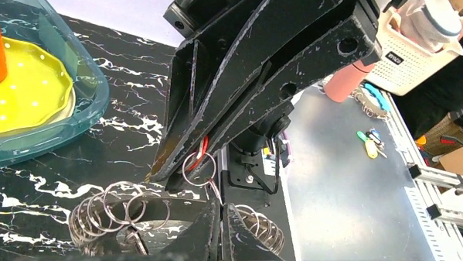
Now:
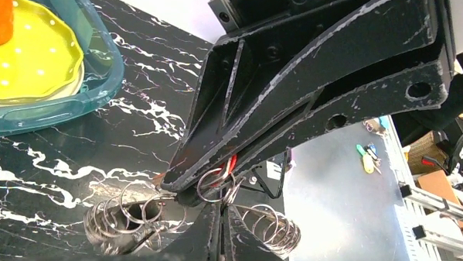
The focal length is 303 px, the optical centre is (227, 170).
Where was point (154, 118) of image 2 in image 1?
[147, 131]
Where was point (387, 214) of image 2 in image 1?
[397, 196]
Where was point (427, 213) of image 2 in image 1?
[441, 191]
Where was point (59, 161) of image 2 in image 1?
[59, 183]
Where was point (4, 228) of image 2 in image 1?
[12, 250]
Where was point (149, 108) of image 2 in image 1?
[141, 123]
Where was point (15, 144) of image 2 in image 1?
[17, 172]
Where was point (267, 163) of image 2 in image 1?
[264, 160]
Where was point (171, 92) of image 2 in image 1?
[161, 105]
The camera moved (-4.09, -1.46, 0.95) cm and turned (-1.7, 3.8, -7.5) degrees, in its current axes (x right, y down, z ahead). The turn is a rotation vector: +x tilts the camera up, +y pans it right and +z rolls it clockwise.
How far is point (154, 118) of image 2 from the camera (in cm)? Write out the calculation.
In image 1: (147, 131)
Lens distortion: small
With the camera's turn undone = (147, 131) rotated by (1.7, -3.8, 7.5) degrees = (131, 109)
Parallax in x = 131 - 154 = -23 px
Pixels from centre = 131 - 227 = -96 px
Depth = (focal length * move right - pixels from centre * move ahead) / parallax = (303 * (-4.09) - (-96) * 0.95) / (-23) = (-1239.27 - (-91.2)) / (-23) = -1148.07 / (-23) = 49.9 cm
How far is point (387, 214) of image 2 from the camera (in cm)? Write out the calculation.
In image 1: (397, 196)
Lens distortion: small
With the camera's turn undone = (397, 196) rotated by (1.7, -3.8, 7.5) degrees = (367, 206)
Parallax in x = 367 - 387 = -20 px
Pixels from centre = 367 - 227 = 140 px
Depth = (focal length * move right - pixels from centre * move ahead) / parallax = (303 * (-4.09) - 140 * 0.95) / (-20) = (-1239.27 - 133) / (-20) = -1372.27 / (-20) = 68.6 cm
